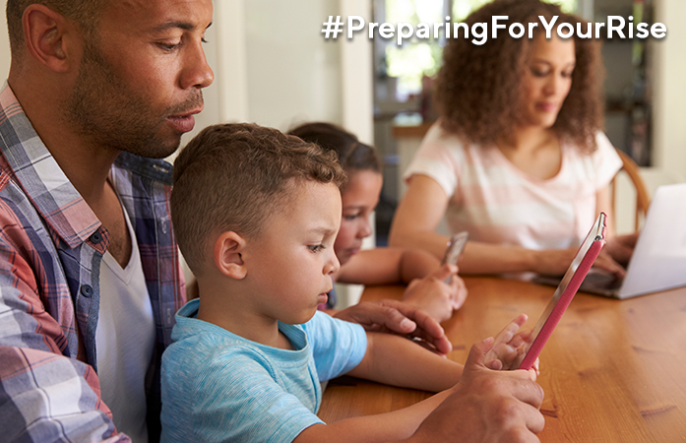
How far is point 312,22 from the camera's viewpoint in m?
2.38

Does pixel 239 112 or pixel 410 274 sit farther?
pixel 239 112

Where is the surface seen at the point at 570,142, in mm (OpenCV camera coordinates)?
(680, -237, 1736)

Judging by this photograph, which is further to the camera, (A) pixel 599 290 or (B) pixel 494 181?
(B) pixel 494 181

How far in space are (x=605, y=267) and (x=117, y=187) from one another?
3.29 feet

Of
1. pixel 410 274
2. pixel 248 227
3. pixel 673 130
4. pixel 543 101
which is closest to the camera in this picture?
pixel 248 227

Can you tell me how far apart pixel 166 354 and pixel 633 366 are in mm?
638

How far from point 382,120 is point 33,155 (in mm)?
5282

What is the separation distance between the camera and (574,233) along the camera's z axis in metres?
1.70

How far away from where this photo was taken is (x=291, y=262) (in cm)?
64

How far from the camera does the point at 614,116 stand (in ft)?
15.6

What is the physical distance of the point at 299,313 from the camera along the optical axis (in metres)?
0.66

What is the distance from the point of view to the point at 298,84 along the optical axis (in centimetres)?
240

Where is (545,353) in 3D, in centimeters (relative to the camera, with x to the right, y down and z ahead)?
(31, 20, 88)

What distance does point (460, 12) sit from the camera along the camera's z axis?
5309 mm

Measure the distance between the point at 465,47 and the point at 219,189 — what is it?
135 cm

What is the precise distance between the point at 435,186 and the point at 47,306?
3.88 ft

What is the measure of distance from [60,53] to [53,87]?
41 mm

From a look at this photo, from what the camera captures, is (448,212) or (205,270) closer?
(205,270)

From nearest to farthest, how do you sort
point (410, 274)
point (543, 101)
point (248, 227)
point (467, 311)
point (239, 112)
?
1. point (248, 227)
2. point (467, 311)
3. point (410, 274)
4. point (543, 101)
5. point (239, 112)

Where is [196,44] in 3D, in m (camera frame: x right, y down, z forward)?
(-0.18, -0.22, 0.73)

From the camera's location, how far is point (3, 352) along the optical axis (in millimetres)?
476

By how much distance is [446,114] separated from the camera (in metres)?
1.80
